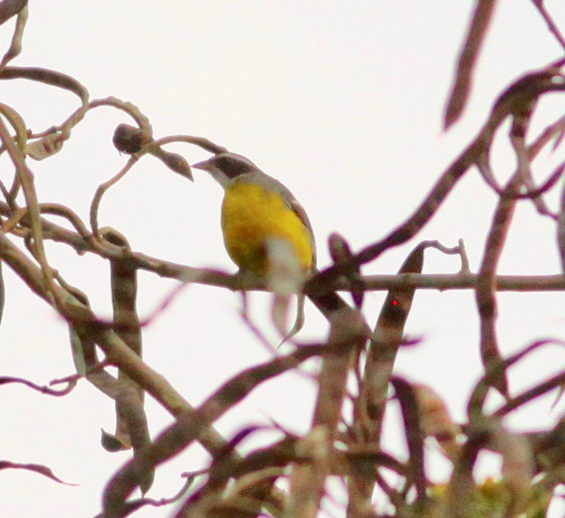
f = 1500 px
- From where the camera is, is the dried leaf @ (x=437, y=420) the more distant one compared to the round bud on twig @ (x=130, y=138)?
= no
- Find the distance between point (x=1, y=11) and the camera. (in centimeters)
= 73.5
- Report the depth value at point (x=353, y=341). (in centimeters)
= 62.8
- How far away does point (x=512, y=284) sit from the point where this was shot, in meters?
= 0.764
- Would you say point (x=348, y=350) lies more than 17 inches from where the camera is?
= yes
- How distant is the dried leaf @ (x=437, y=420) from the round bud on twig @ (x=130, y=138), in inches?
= 10.3
